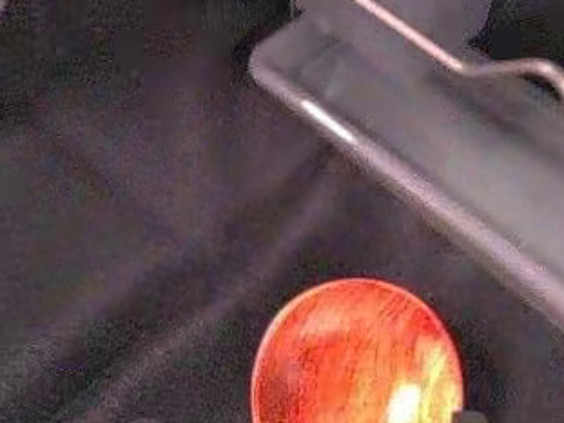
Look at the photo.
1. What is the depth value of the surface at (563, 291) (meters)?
The estimated depth of the surface at (563, 291) from the camera is 0.236m.
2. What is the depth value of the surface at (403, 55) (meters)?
The estimated depth of the surface at (403, 55) from the camera is 0.241m.
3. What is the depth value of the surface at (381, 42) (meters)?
The estimated depth of the surface at (381, 42) from the camera is 0.243m.
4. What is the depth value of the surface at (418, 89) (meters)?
The estimated depth of the surface at (418, 89) from the camera is 0.270m.
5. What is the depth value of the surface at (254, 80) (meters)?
The estimated depth of the surface at (254, 80) from the camera is 0.289m.
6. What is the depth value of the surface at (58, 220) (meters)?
The estimated depth of the surface at (58, 220) from the camera is 0.270m.
